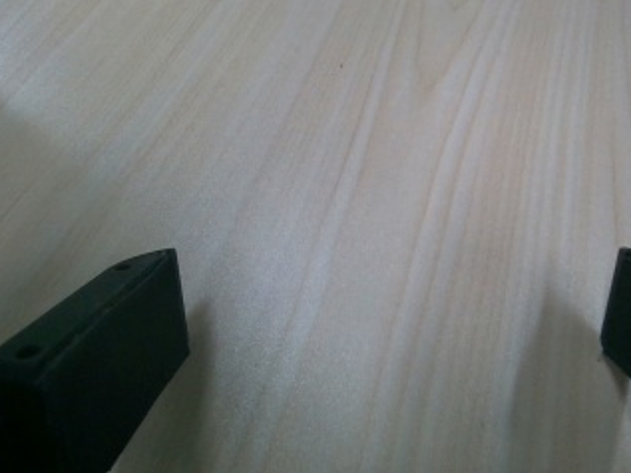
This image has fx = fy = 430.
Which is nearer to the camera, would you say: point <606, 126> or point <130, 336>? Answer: Point <130, 336>
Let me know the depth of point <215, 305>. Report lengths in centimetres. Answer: Roughly 10.5 cm
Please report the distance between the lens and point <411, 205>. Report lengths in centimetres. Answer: Roughly 11.5 cm
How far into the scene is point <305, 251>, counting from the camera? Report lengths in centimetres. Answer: Roughly 11.0 cm
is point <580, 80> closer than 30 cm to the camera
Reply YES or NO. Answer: YES
